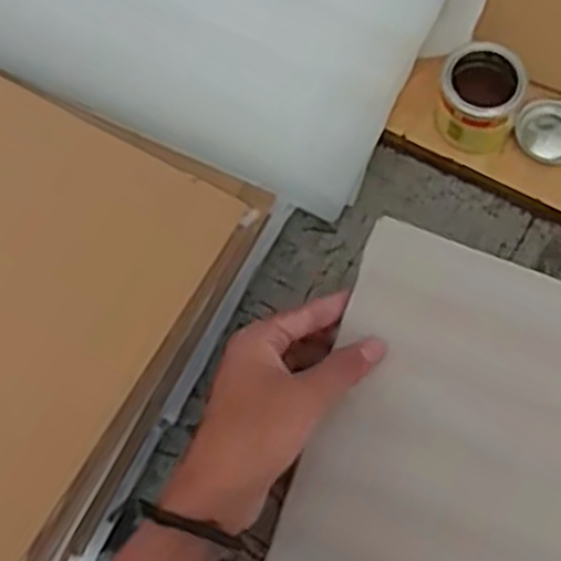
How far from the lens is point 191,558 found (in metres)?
0.45

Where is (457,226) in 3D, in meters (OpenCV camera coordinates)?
(0.123, -0.038, 0.604)

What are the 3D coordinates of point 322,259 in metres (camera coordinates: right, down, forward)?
(0.029, -0.015, 0.603)

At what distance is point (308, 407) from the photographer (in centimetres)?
47.1

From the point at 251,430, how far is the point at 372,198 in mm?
221

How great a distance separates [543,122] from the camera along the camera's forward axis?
60.6cm

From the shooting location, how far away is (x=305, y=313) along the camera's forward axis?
503mm

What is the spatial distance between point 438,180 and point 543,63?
114 millimetres

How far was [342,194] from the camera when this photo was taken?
595mm

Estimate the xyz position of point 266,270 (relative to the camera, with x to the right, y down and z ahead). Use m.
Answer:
(-0.009, -0.008, 0.607)

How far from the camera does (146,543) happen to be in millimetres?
448

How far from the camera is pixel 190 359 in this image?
549mm

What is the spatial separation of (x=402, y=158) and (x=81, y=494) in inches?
11.76

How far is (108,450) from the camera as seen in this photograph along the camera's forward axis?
498mm

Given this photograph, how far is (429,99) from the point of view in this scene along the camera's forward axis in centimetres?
60.2
